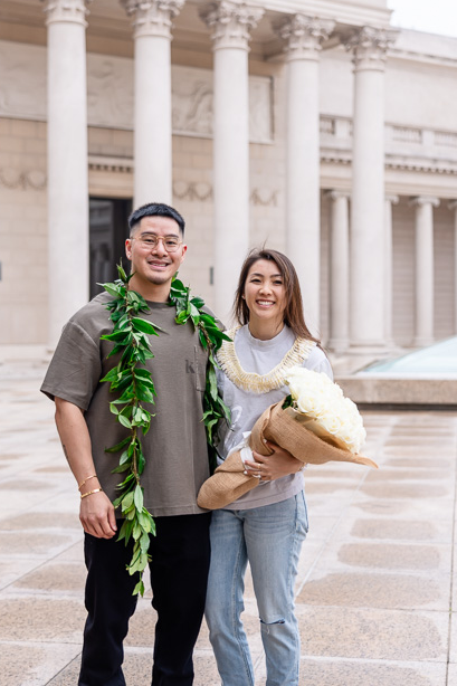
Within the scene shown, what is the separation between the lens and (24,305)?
1402 inches

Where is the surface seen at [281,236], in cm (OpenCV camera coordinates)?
(218, -442, 4216)

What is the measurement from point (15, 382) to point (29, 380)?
88cm

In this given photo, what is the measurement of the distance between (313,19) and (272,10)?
1620 mm

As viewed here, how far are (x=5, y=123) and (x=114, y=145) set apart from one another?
14.8 feet

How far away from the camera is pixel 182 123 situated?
39.6 metres

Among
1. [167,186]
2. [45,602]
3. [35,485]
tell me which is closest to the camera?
[45,602]

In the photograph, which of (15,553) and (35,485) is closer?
(15,553)

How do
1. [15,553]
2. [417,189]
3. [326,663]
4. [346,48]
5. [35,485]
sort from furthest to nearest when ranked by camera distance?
[417,189] > [346,48] > [35,485] > [15,553] > [326,663]

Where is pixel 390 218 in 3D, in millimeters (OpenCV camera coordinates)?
(7591, -5836, 47776)

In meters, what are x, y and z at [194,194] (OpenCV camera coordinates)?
(-1.33, -5.85, 40.11)

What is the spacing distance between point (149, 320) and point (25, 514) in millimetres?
5597

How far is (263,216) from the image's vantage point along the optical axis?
41596 millimetres

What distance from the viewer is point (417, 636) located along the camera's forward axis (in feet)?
19.6

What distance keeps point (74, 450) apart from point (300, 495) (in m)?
1.06

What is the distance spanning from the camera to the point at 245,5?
3398 cm

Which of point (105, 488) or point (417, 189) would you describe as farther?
point (417, 189)

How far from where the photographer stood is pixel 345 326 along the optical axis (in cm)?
4769

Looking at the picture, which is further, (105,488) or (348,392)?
(348,392)

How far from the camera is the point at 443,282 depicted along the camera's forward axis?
53.3 meters

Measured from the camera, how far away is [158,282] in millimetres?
4427

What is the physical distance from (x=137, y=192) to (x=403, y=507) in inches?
947

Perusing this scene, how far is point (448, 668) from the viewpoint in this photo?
544cm
